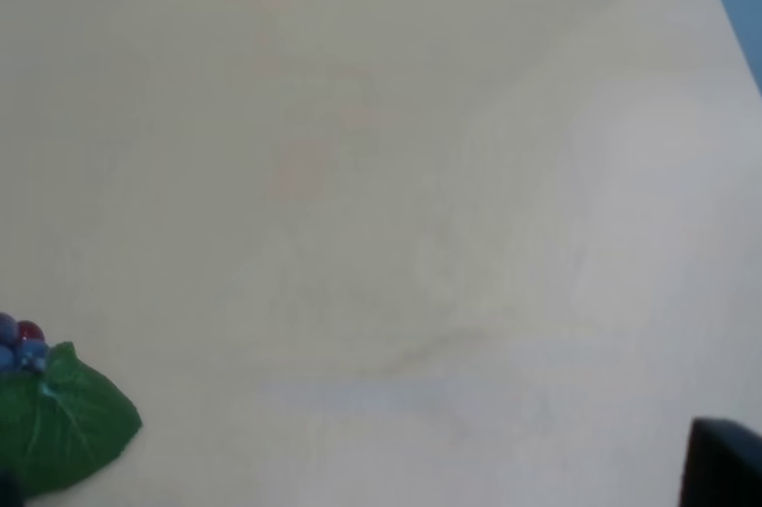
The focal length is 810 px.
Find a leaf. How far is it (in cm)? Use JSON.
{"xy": [69, 422], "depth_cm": 35.5}
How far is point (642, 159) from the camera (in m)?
0.507
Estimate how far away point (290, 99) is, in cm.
51.5
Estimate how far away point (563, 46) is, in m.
0.561
